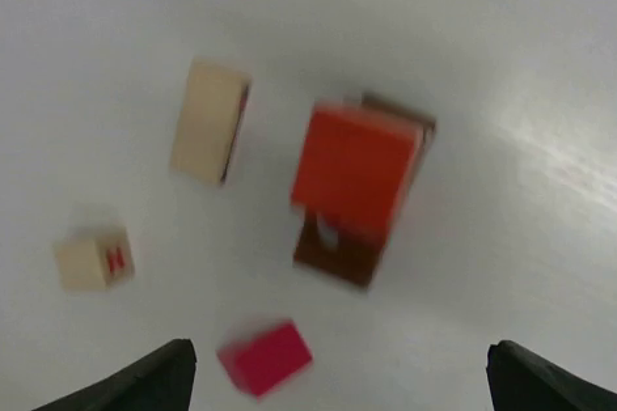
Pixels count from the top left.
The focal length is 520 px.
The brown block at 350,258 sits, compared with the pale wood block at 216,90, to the right in the photo.
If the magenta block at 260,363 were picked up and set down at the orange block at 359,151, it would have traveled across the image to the right.
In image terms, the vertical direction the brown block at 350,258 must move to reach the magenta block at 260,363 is down.
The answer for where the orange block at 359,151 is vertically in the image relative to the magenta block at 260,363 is up.
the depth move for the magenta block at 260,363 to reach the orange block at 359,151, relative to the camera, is closer
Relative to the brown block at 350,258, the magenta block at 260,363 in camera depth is farther.
